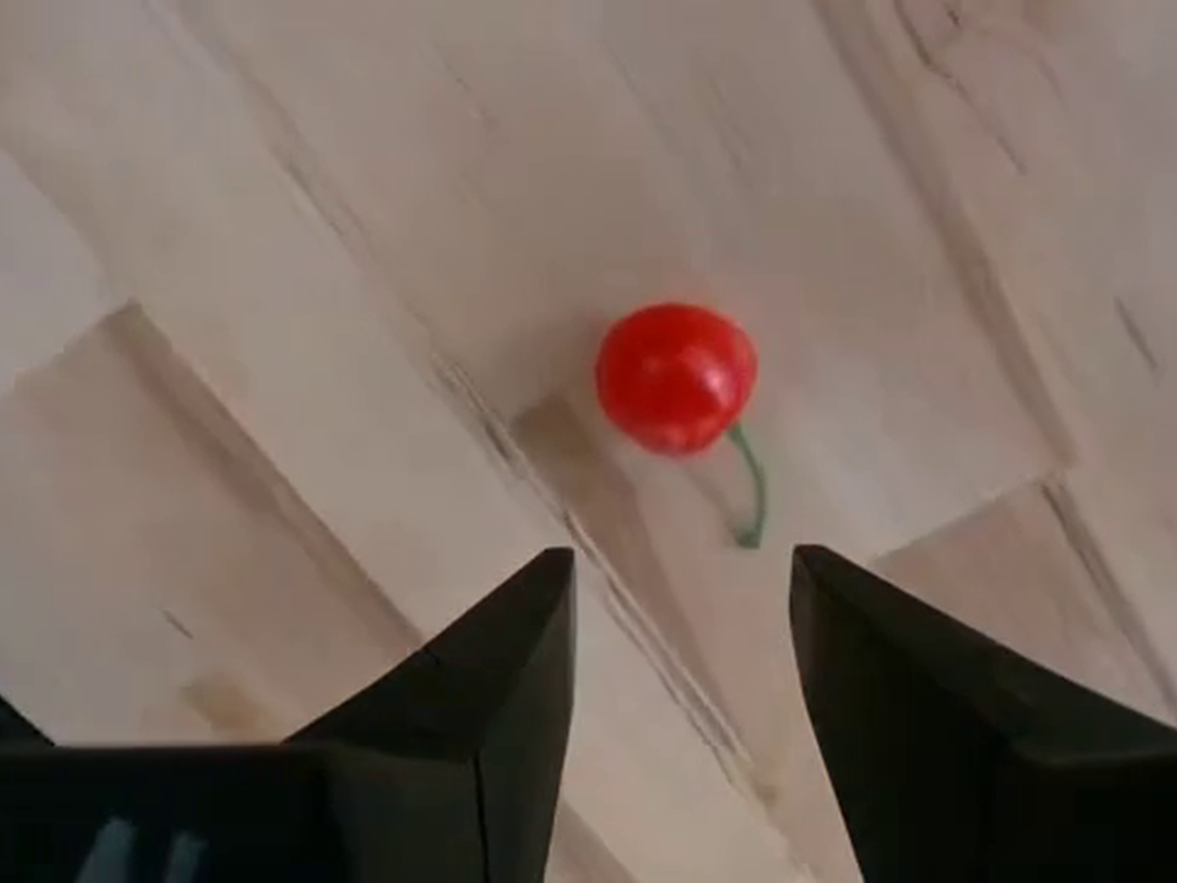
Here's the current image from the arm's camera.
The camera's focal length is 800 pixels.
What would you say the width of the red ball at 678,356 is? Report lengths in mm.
25
